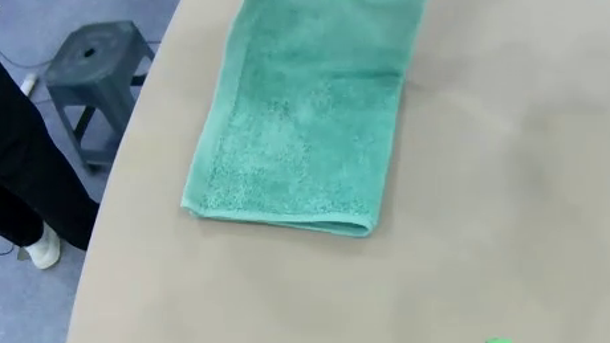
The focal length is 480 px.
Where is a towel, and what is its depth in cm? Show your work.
Location: (295, 145)
Edges: (223, 63), (398, 101)
Size in the image = √((398 - 223)² + (101 - 63)²) = 179 px
Actual size ≈ 17.7 cm
Depth = focal length · actual size / size in the image = 480 · 17.7 / 179 = 47.5 cm
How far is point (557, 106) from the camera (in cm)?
45.9
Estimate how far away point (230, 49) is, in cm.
44.1
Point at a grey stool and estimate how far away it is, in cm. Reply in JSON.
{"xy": [92, 70], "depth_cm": 115.9}
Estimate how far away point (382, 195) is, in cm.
41.1
